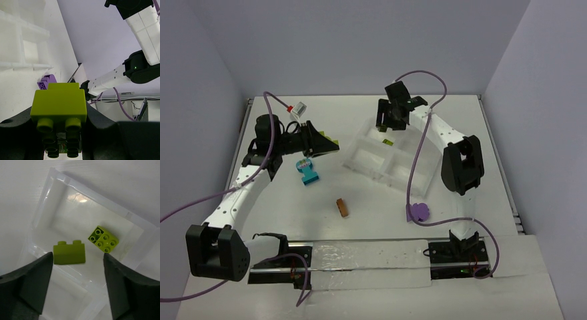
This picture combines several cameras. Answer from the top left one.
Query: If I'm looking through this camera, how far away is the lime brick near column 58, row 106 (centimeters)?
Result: Close to 8.7 centimeters.
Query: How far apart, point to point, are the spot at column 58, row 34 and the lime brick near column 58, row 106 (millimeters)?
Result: ~645 millimeters
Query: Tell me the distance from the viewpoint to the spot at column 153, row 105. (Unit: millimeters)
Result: The spot at column 153, row 105 sits about 1020 millimeters away.
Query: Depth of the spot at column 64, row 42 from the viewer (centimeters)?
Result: That's 71.9 centimeters.
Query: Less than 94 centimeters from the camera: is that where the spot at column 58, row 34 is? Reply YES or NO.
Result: YES.
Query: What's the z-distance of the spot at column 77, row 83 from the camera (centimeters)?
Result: Depth: 12.6 centimeters.
